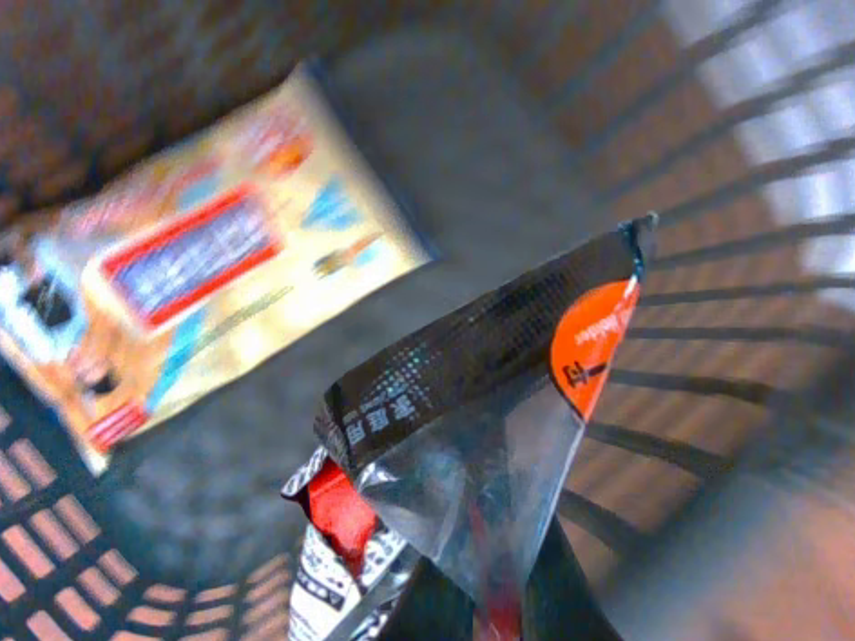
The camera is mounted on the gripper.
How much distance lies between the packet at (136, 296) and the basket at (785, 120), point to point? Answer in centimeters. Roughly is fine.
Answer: Estimated: 32 cm.
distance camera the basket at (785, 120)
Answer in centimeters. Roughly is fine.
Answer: Roughly 28 cm from the viewpoint.
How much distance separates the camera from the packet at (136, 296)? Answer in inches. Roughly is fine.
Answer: Around 11 in.
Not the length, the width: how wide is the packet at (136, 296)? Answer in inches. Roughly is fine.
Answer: About 4 in, judging by the image.
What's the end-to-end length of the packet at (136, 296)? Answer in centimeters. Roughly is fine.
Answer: 19 cm end to end.
